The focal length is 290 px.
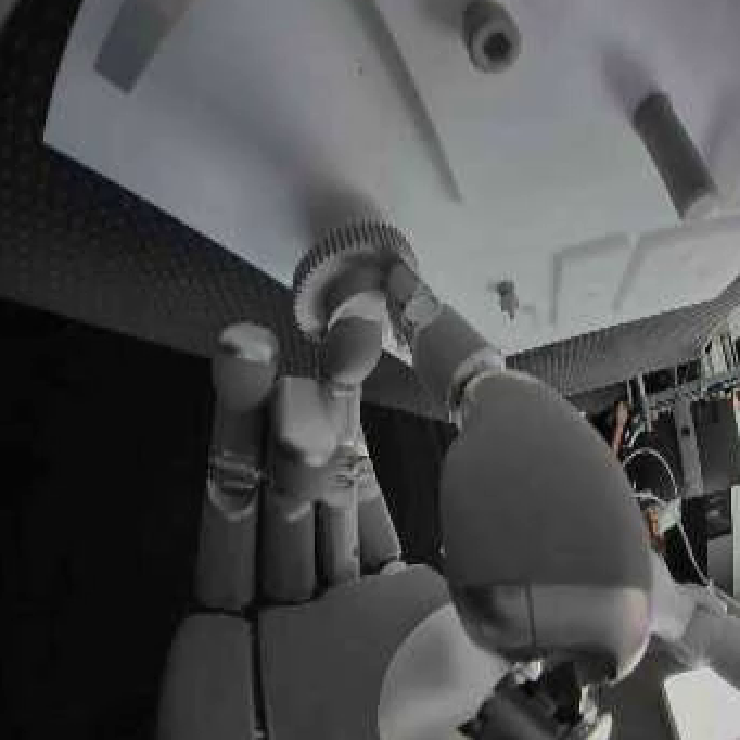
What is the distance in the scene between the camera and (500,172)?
0.327 feet

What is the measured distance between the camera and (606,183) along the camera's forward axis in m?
0.096

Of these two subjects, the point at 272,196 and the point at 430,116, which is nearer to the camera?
the point at 430,116

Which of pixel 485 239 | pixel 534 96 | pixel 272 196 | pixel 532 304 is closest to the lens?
pixel 534 96

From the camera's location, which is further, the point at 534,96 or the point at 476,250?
the point at 476,250

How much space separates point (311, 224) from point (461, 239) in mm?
81

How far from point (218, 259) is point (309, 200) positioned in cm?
6.7

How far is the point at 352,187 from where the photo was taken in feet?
0.396

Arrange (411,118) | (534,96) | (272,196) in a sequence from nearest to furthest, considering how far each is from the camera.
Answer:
(534,96) → (411,118) → (272,196)

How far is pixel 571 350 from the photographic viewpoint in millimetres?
332

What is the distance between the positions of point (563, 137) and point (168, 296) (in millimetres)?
227

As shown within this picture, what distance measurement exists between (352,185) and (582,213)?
4.83 inches

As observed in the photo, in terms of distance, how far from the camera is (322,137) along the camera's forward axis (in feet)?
0.324

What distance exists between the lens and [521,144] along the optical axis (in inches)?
3.41

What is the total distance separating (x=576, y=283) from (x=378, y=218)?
150 millimetres

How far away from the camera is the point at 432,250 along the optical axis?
0.160m

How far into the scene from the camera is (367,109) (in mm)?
90

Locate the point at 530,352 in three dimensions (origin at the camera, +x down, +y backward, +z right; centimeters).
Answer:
(-2.0, -33.1, 20.0)

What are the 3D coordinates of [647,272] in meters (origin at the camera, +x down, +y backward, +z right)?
(-0.069, -0.161, 0.217)

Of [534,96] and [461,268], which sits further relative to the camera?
[461,268]

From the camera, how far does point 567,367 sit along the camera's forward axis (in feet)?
1.325

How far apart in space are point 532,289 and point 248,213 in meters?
0.193

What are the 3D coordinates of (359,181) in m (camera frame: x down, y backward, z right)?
(-0.065, -0.118, -0.006)
